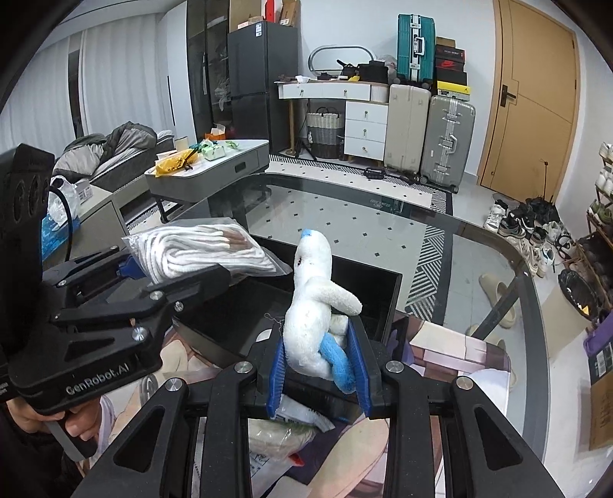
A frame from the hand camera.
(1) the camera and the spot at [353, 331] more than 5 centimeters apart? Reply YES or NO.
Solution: YES
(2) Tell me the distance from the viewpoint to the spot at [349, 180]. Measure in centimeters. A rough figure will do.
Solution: 164 centimeters
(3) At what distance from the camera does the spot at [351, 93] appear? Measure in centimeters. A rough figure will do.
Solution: 146 centimeters
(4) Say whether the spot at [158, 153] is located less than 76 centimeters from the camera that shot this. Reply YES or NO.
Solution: NO
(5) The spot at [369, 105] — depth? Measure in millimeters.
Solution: 1488 millimeters
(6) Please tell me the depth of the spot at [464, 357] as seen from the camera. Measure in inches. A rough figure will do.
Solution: 8 inches
